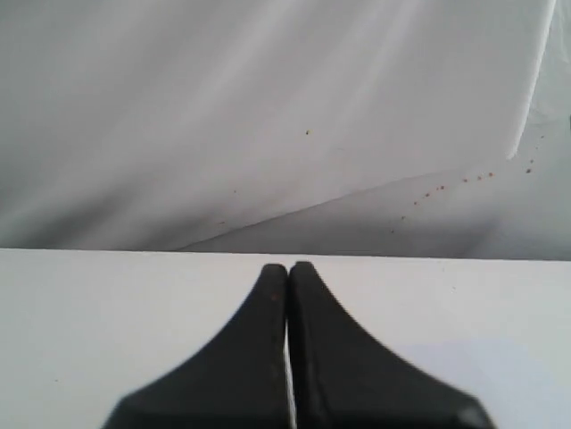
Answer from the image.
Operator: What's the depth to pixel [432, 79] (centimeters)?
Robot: 69.3 centimeters
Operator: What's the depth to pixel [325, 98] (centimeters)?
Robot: 70.7 centimeters
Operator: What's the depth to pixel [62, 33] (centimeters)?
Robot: 59.2 centimeters
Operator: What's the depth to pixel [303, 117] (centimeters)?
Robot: 72.2 centimeters
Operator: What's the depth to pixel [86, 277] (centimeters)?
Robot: 63.3 centimeters
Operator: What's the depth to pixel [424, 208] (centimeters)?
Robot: 86.3 centimeters
